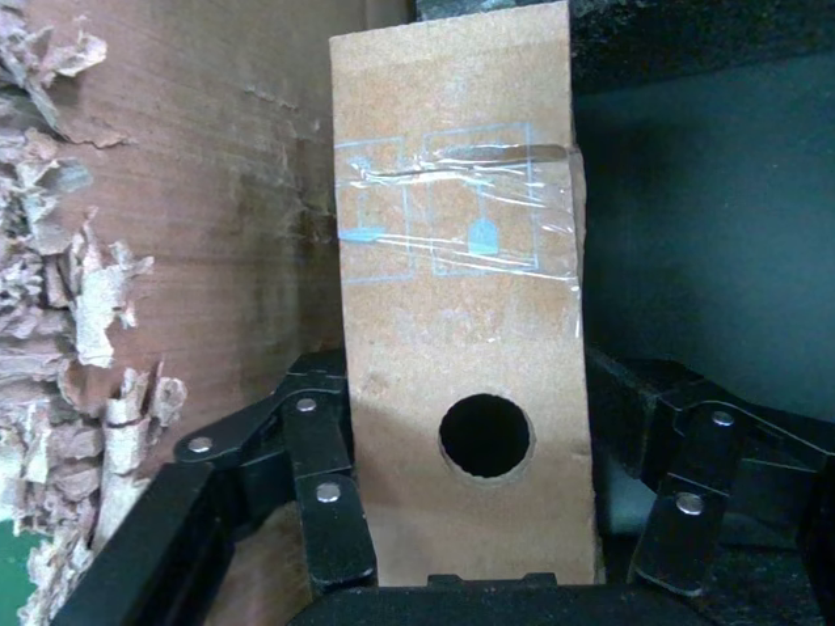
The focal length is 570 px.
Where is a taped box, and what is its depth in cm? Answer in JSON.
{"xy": [456, 225], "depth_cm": 12.6}
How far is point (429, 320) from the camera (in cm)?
12.8
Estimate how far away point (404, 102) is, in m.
0.13
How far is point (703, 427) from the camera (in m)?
0.11
